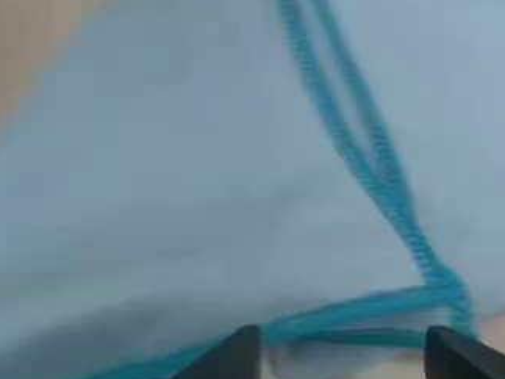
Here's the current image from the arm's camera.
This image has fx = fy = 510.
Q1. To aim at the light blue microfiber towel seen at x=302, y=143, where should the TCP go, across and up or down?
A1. Move 0.9 cm left and 3.3 cm up to align with the light blue microfiber towel seen at x=302, y=143.

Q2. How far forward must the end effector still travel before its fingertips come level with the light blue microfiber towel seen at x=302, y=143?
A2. The light blue microfiber towel seen at x=302, y=143: 6.8 cm.

